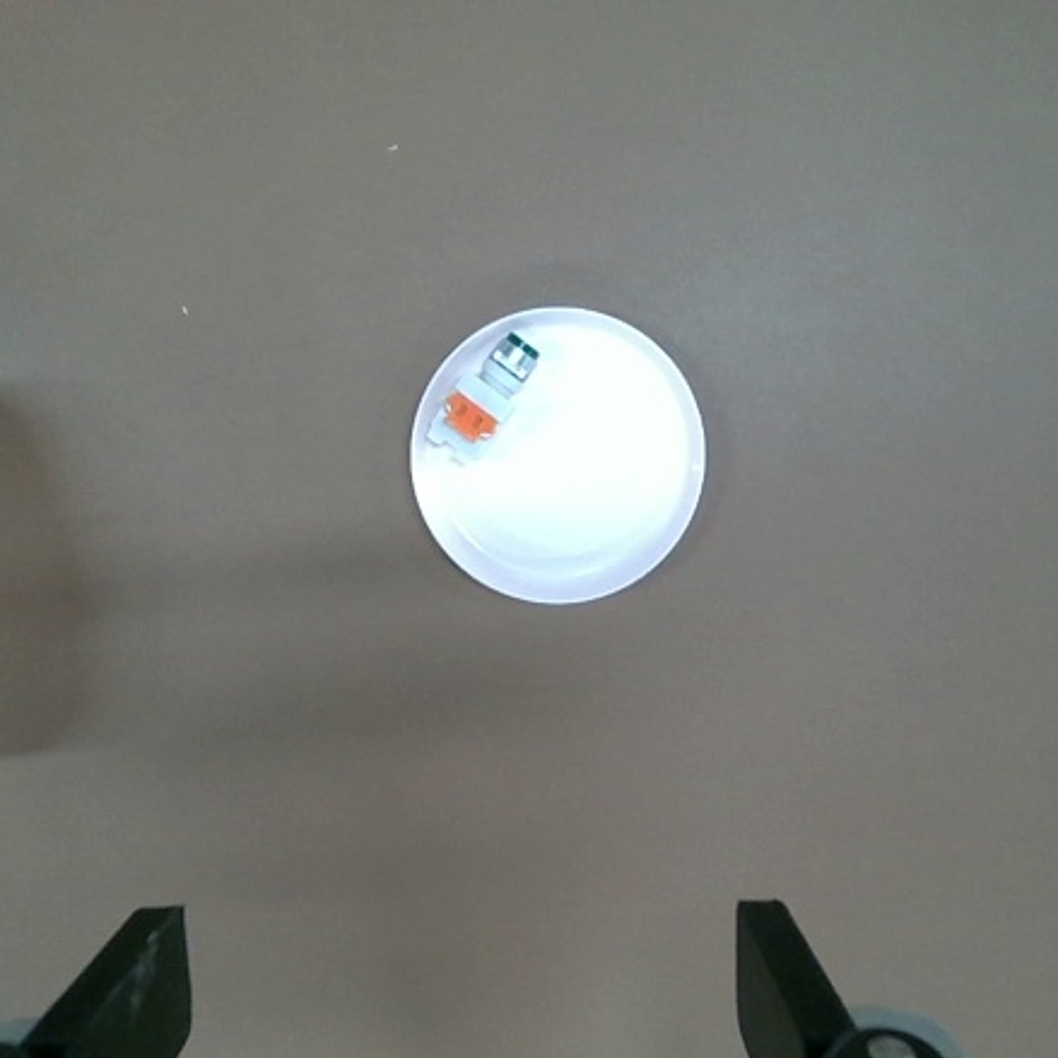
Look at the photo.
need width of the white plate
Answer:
18.4 cm.
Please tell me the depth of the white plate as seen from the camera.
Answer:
59.9 cm.
